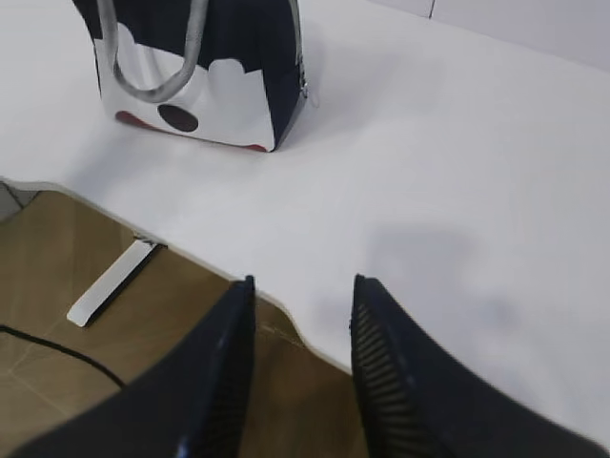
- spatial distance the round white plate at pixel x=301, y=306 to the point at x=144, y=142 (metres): Not in the image
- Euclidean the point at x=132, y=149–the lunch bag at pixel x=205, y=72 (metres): 0.16
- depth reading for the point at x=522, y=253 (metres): 0.51
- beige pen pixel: No beige pen in view
